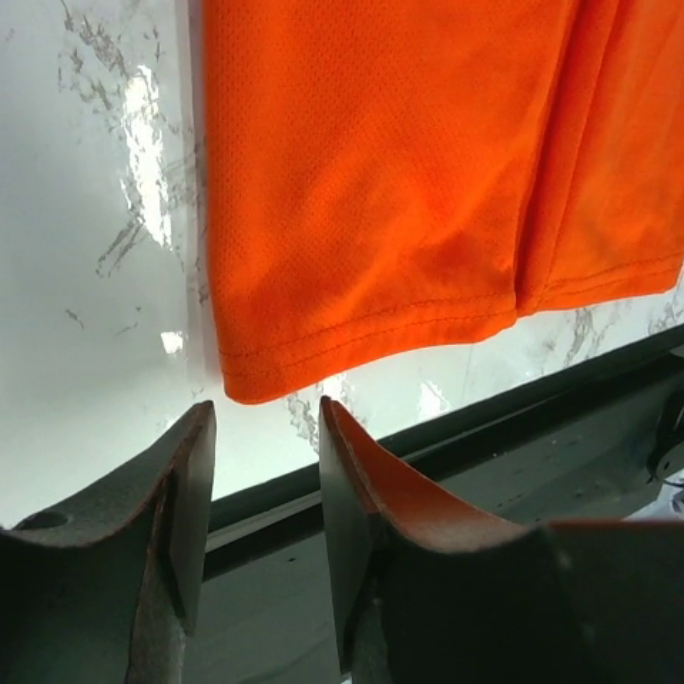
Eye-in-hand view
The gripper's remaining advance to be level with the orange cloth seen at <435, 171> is 6.7 centimeters.
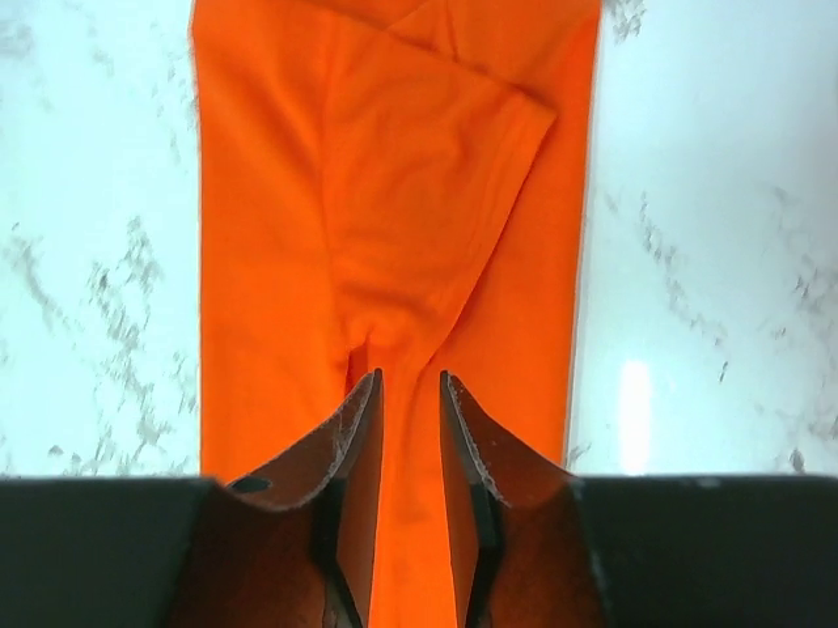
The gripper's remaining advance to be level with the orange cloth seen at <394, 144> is 16.0 centimeters.
